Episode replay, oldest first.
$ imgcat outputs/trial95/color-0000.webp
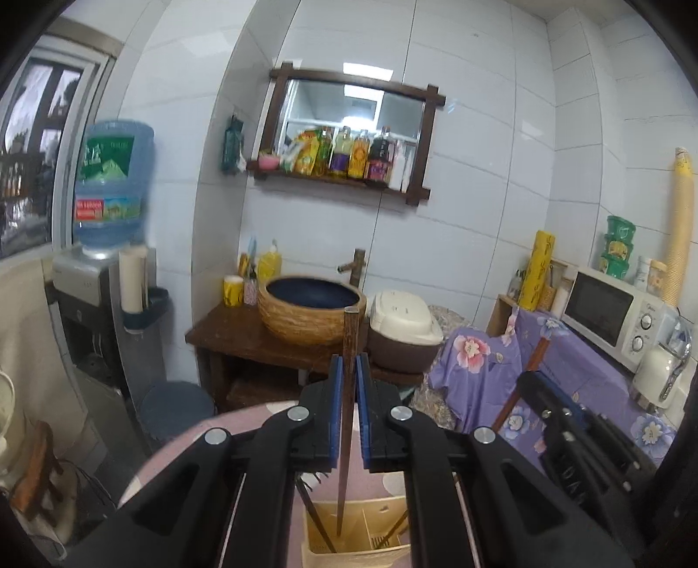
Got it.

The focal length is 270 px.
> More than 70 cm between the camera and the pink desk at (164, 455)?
nope
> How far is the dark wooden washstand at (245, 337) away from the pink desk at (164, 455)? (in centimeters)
approximately 51.9 cm
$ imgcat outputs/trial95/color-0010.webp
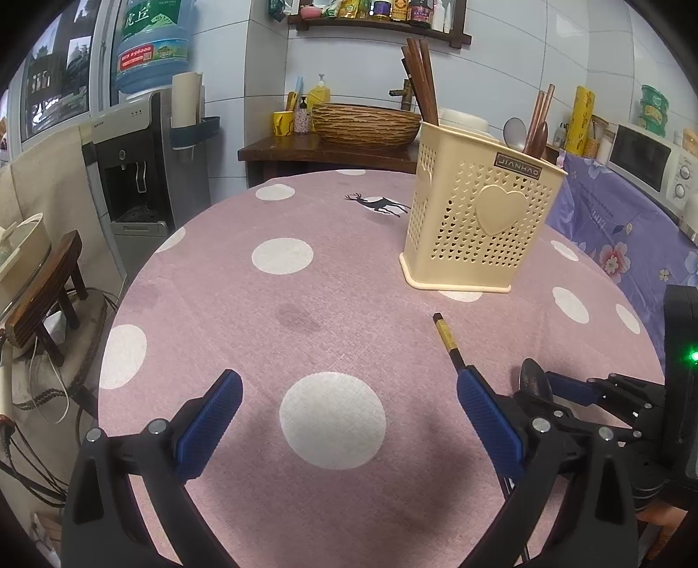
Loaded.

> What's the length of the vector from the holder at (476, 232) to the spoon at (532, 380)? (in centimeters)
approximately 13.9 cm
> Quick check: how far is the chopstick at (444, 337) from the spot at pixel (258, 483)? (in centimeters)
approximately 17.9 cm
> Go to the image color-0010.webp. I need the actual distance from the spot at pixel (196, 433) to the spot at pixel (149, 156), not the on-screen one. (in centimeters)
approximately 82.0 cm
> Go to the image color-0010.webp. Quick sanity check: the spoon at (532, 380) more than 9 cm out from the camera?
yep
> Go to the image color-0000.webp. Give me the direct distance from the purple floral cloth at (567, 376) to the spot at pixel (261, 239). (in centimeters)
approximately 134.1 cm
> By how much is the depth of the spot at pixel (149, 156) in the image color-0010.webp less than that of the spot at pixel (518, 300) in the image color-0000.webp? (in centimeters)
53.3 cm
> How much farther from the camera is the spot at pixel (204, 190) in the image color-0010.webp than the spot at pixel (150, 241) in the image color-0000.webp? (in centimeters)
12.3 cm
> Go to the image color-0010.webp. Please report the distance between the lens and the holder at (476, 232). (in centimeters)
approximately 22.2 cm
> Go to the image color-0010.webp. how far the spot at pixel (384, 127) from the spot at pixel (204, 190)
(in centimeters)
approximately 68.0 cm
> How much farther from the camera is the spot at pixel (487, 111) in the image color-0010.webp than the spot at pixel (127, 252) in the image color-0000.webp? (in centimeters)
35.6 cm
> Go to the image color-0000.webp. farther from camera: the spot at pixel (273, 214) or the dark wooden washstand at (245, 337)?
the spot at pixel (273, 214)
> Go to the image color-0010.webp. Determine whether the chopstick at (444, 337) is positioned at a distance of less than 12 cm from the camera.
nope
